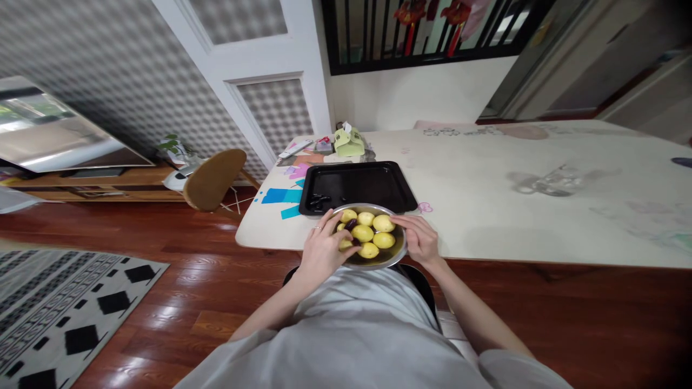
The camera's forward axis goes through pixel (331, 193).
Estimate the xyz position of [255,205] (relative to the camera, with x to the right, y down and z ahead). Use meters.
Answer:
(-0.248, 0.053, 0.556)

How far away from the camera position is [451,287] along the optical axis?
32.3cm

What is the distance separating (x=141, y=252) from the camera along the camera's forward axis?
1343 millimetres

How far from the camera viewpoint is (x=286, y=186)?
2.042ft

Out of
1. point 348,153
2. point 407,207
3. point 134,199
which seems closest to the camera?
point 407,207

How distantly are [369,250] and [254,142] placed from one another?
129.7cm

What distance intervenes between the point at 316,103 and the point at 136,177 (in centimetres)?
177.4

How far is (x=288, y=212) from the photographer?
1.684ft

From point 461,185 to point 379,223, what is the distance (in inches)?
13.82

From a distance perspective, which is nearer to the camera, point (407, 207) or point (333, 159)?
point (407, 207)

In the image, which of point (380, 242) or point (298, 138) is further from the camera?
point (298, 138)

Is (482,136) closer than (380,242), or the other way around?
(380,242)

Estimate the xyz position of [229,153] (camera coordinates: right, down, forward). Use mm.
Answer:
(-477, -247, 799)

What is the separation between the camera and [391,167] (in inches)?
23.48

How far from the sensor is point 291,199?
57.1cm

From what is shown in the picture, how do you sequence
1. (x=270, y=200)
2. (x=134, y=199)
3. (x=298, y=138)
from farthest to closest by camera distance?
(x=134, y=199) → (x=298, y=138) → (x=270, y=200)

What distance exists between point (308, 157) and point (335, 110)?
2.534 ft

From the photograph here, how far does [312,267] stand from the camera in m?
0.28

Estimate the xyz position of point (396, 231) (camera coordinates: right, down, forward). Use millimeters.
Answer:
(151, 117, 388)

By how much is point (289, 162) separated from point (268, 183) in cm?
17.3

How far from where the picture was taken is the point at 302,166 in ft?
2.34

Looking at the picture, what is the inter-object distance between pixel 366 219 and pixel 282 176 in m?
0.42

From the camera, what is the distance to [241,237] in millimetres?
477
